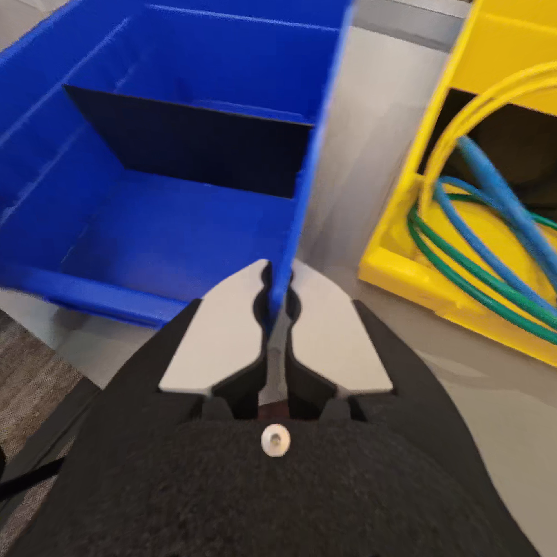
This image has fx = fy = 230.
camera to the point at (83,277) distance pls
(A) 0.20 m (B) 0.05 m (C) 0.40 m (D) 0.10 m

A

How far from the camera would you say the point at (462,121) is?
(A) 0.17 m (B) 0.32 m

A

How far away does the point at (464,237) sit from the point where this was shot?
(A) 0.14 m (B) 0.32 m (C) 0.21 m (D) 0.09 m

A

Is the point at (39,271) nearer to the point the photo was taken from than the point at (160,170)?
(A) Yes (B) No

A

